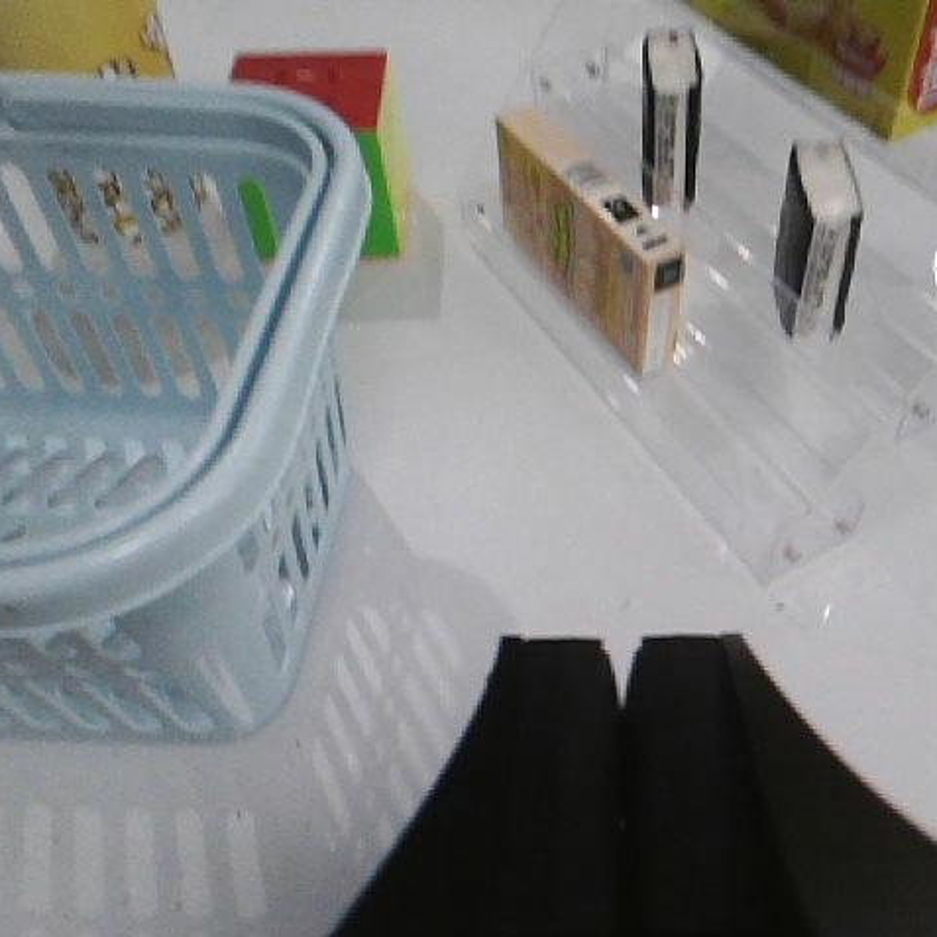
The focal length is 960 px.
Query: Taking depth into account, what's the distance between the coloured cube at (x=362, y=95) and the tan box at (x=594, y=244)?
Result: 16 centimeters.
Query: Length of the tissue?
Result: 8 centimeters.
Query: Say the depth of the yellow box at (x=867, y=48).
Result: 42 centimeters.
